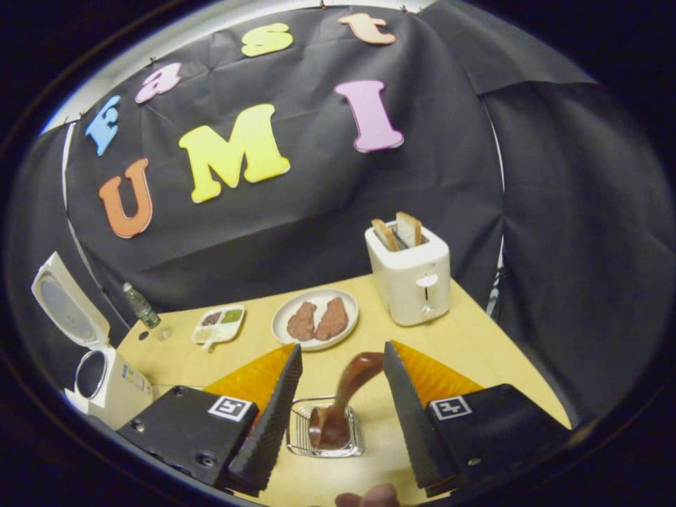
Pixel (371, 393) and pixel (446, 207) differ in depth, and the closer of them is pixel (371, 393).
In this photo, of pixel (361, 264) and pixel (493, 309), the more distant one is pixel (493, 309).
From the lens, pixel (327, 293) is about 577 mm away.
